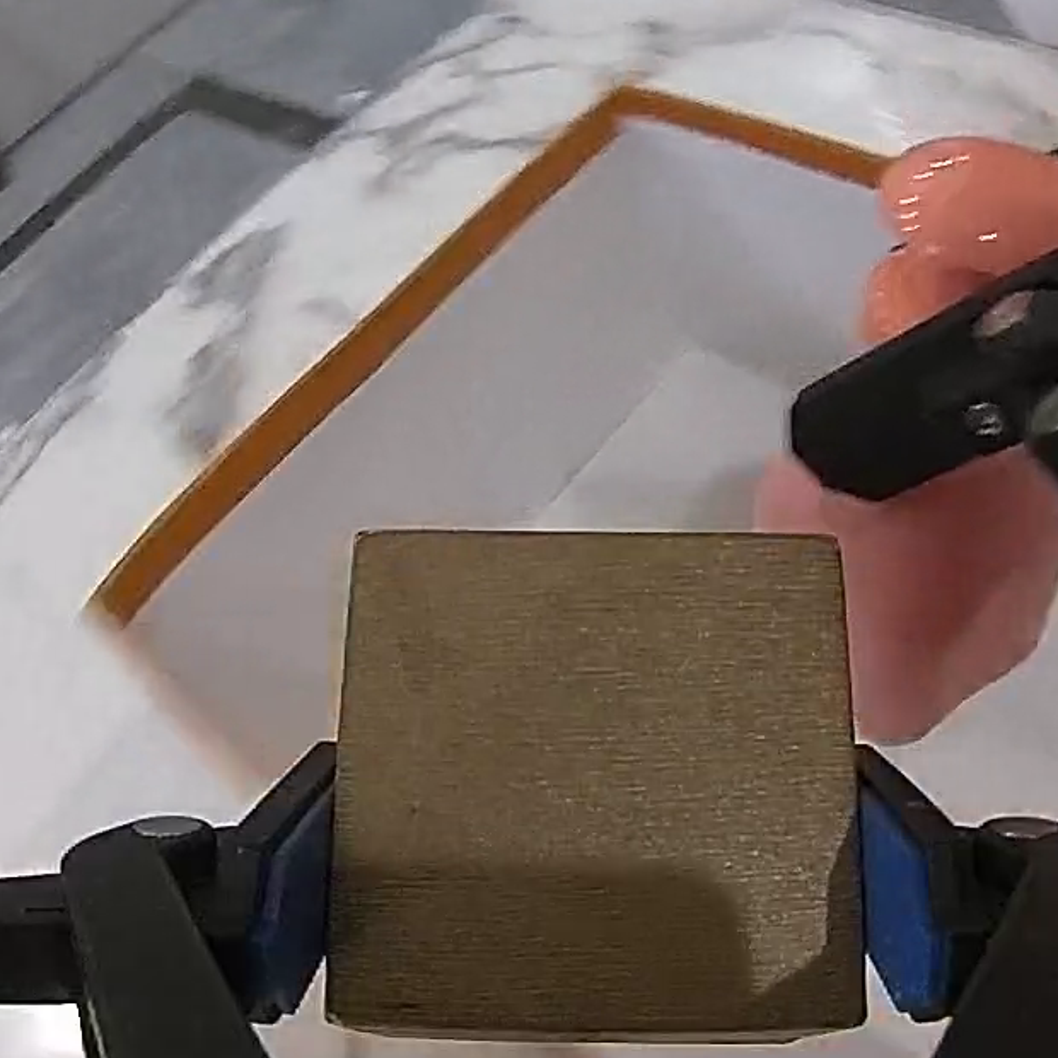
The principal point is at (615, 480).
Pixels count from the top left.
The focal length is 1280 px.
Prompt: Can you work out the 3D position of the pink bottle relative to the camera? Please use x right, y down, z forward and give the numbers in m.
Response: 0.042, 0.016, 0.153

